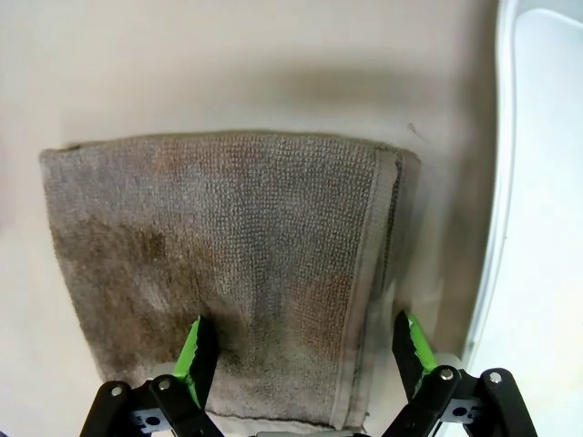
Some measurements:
Compare the depth of the point at x=463, y=372 and the point at x=210, y=157. Which is farther?
Answer:
The point at x=210, y=157
Under 12 cm from the camera, the point at x=246, y=394? Return a boolean.
Answer:
False
How far apart, point to point, are the point at x=463, y=372 and the point at x=404, y=359?
Answer:
2.4 cm
Can you tell how far the point at x=159, y=114 is from the camera?
Answer:
12.9 cm
So how far away from us is the point at x=544, y=97 in this picture?
Answer:
10.6 cm
What's the distance from my viewpoint to the point at x=537, y=65?
Answer:
10.2 cm
the depth at the point at x=404, y=359?
Answer:
11.2 cm
